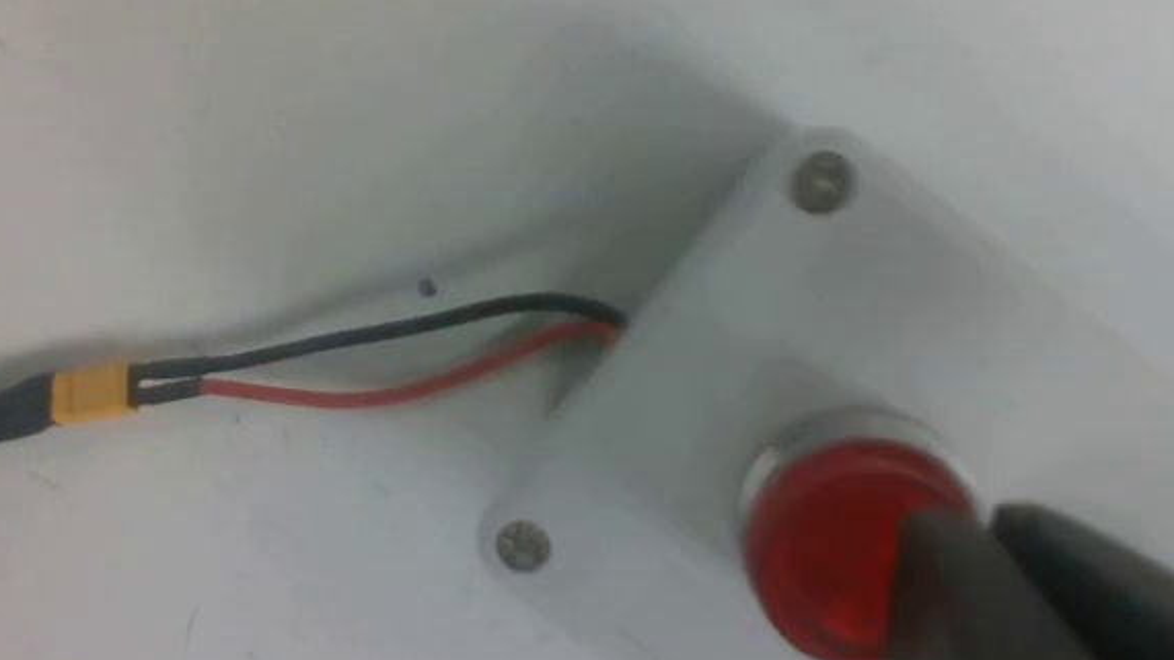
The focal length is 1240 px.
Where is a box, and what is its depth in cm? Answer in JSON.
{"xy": [679, 397], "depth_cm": 15.8}
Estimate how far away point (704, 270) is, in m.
0.155
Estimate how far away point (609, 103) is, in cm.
22.1
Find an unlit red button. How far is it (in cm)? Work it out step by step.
Position in the image: (844, 554)
Opposite edges: (785, 636), (901, 443)
Span in pixels = sqrt((901 - 785)^2 + (636 - 443)^2) = 225 px
Physical span ≈ 2.6 cm
Depth = focal length * physical span / span in pixels = 1240 * 2.6 / 225 = 14.3 cm
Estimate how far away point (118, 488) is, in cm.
25.1
